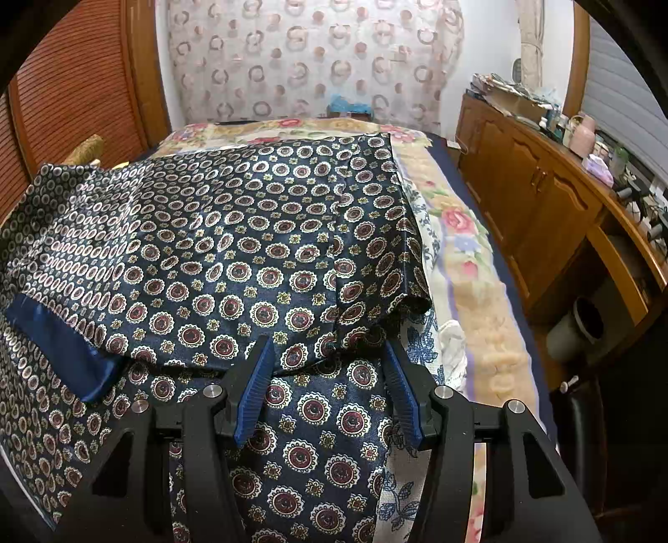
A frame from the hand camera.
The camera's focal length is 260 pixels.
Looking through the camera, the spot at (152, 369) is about 11 cm away.
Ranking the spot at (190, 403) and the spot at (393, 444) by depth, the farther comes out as the spot at (393, 444).
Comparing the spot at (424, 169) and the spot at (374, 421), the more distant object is the spot at (424, 169).
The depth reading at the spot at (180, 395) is 11 cm.
